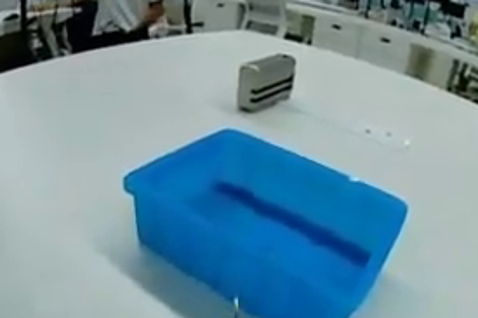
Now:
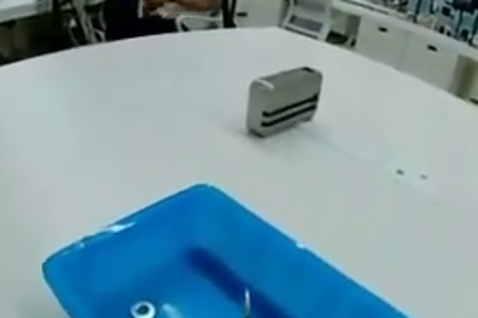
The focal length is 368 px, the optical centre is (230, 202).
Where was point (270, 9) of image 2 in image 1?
[226, 16]
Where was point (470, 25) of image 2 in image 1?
[421, 15]
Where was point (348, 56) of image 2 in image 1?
[311, 48]
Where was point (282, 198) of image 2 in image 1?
hidden
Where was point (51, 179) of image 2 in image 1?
[82, 150]
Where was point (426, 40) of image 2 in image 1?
[380, 34]
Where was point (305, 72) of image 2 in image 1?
[281, 57]
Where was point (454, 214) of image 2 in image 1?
[417, 158]
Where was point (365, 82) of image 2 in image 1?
[328, 69]
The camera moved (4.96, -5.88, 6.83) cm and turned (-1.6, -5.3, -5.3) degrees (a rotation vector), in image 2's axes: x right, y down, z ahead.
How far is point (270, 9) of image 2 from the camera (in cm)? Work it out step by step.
In image 1: (226, 16)
Lens distortion: too large to triangulate
Estimated depth ≈ 265.0 cm
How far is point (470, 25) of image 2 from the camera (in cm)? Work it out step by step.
In image 1: (421, 15)
Lens distortion: too large to triangulate
Estimated depth ≈ 339.9 cm
